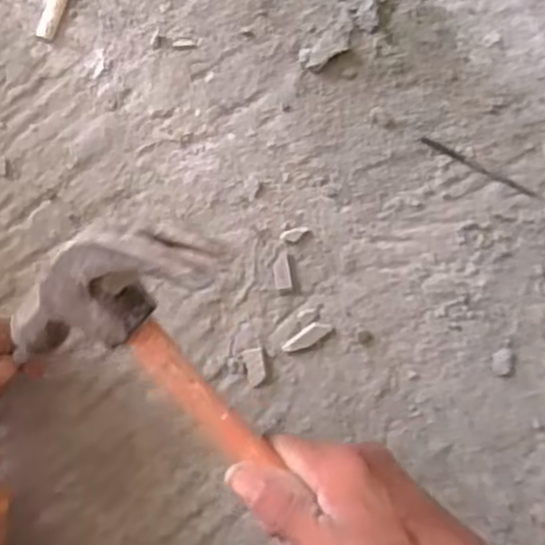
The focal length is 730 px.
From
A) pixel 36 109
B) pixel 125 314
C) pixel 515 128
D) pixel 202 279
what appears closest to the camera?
pixel 202 279

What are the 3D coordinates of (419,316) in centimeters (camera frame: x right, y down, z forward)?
(9.1, 2.7, 47.4)

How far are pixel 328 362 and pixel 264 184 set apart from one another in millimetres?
117

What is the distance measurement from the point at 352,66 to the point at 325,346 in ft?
0.570

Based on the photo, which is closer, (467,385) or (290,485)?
(290,485)

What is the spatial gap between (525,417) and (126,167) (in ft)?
0.973

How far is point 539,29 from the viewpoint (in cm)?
47.0

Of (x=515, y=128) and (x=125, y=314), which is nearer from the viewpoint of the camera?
(x=125, y=314)

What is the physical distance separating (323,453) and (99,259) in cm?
12.5

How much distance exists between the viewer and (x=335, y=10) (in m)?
0.448

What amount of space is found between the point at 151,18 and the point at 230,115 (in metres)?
0.076

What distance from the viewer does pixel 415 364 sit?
1.559 feet

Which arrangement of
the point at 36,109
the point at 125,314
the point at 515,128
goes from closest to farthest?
the point at 125,314, the point at 36,109, the point at 515,128

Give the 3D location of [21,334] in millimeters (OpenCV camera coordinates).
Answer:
(-121, 29, 344)

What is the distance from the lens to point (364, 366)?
0.470 m

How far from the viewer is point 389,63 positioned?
455 mm

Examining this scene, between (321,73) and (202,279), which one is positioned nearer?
(202,279)

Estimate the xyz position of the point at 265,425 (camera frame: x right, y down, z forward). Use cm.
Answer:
(-0.5, 9.4, 45.9)

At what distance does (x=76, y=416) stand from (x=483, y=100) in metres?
0.320

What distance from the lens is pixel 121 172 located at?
43.8cm

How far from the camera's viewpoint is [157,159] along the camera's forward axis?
1.447 ft

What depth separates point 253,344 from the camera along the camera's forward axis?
17.98 inches

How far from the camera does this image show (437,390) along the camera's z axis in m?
0.479
